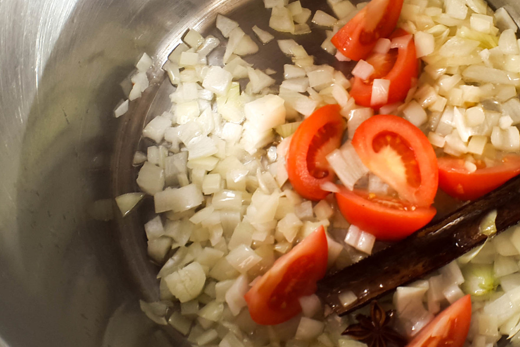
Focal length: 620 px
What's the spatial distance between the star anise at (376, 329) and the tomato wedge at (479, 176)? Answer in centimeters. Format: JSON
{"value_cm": 8.3}
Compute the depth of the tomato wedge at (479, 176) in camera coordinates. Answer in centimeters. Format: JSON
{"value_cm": 29.0}
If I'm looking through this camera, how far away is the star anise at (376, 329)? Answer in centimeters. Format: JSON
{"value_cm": 26.8}
